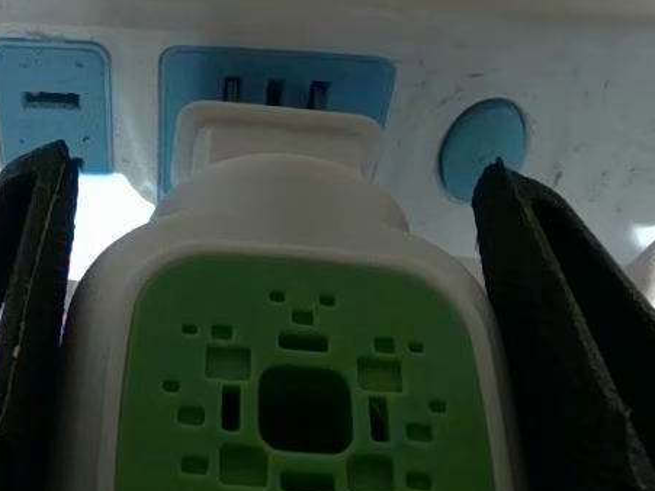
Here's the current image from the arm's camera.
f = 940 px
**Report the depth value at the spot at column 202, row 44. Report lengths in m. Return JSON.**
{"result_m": 0.137}

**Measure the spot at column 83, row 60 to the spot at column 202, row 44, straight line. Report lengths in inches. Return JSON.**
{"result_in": 0.7}

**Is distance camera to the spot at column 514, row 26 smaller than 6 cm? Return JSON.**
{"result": false}

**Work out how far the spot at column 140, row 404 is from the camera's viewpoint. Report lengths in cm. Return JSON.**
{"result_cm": 8.1}

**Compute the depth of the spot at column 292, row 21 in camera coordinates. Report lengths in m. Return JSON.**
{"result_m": 0.137}

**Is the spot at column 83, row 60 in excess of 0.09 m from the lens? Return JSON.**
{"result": true}

